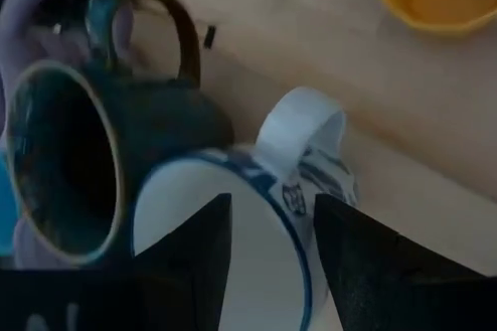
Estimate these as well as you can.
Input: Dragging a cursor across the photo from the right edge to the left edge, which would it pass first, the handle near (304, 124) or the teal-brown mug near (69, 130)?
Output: The handle.
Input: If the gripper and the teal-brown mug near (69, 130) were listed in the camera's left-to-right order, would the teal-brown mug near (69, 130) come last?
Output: No.
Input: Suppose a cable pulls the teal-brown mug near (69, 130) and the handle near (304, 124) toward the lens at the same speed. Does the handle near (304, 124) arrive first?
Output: Yes.
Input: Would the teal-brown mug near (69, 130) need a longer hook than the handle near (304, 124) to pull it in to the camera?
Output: Yes.
